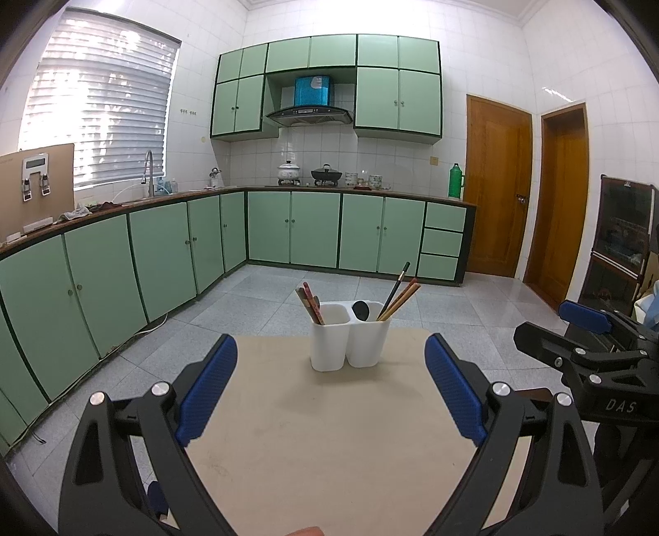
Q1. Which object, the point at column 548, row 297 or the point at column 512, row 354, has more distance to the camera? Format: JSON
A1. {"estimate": "point at column 548, row 297"}

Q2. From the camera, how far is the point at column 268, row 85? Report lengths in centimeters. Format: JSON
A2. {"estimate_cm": 205}

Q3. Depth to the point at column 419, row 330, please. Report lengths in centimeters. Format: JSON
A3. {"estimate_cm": 62}

